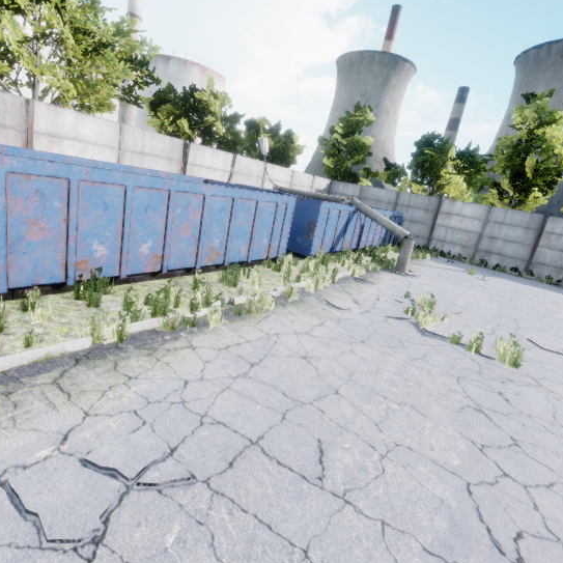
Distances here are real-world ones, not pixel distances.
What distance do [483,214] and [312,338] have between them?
20465 millimetres

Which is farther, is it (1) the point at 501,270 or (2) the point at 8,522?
(1) the point at 501,270

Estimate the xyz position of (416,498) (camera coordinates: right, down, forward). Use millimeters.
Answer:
(1271, 2045, 3269)

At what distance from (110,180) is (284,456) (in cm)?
530

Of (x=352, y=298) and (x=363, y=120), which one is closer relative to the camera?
(x=352, y=298)

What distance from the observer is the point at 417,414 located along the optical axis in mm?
4579

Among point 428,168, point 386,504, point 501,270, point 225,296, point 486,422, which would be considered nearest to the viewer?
point 386,504

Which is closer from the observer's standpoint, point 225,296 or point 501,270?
point 225,296

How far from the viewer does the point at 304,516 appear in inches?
112

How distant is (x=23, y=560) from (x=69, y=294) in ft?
15.2

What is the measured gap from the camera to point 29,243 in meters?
5.14

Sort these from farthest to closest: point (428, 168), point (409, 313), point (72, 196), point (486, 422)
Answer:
point (428, 168), point (409, 313), point (72, 196), point (486, 422)

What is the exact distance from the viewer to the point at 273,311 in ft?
23.3

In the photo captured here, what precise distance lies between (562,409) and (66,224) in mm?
8668

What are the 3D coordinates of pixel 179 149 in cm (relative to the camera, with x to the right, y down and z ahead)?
(-463, -600, 1470)

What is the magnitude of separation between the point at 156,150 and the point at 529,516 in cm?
1517

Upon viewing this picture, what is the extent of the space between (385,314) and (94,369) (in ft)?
21.1

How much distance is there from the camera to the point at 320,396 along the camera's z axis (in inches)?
178

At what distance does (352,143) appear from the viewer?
1084 inches

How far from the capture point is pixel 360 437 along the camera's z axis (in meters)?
3.92

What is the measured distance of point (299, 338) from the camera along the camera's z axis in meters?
6.09

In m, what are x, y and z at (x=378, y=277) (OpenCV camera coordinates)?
(3.59, -0.18, 12.41)

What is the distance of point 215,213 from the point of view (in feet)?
26.9
